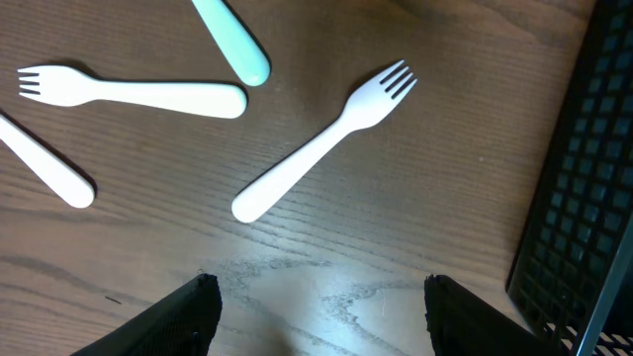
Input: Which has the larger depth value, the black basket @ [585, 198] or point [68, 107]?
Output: point [68, 107]
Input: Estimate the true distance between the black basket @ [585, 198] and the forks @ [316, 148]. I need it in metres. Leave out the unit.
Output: 0.165
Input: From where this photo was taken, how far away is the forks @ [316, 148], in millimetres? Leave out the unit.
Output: 227
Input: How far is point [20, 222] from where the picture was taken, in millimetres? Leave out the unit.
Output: 245
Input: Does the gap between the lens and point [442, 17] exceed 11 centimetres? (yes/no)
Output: yes
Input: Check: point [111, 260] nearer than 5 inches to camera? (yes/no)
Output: no
